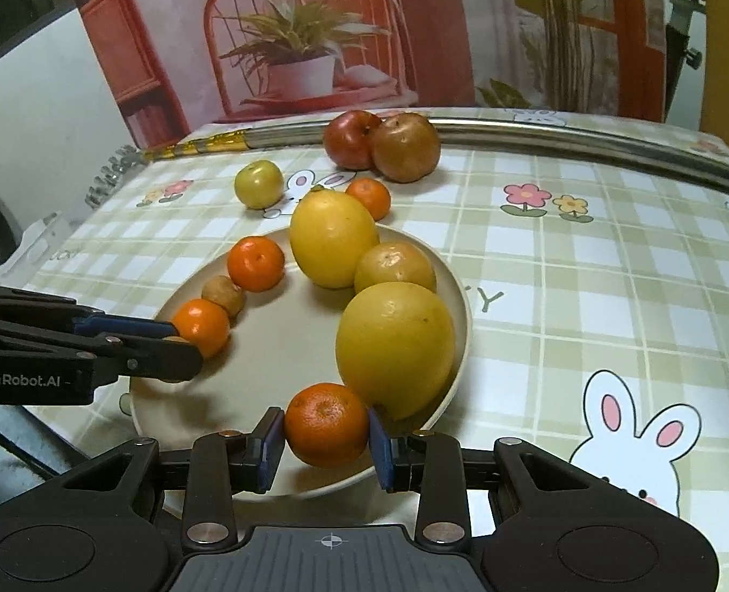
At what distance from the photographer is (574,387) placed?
188 mm

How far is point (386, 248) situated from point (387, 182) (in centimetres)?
17.3

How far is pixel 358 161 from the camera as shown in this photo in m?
0.377

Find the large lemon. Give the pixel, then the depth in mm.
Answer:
[394, 349], 161 mm

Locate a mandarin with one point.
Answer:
[327, 424]

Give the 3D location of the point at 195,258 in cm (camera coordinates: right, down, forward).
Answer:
(-14.8, -3.4, 33.4)

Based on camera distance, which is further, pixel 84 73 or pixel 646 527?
pixel 84 73

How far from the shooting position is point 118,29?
0.665 metres

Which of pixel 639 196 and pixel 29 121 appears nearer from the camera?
pixel 639 196

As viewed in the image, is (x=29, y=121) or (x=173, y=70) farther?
(x=29, y=121)

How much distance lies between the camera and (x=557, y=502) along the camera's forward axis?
0.204 ft

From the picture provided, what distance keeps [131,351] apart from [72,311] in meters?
0.068

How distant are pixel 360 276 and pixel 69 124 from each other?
1.468 m

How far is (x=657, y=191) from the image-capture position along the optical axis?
300 mm

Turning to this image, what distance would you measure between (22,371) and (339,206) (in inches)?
7.45

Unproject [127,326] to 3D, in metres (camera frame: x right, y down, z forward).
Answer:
(-0.108, 0.013, 0.163)

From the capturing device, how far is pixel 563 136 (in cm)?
35.3

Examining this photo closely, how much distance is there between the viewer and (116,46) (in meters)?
0.700

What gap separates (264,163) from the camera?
35.6 cm
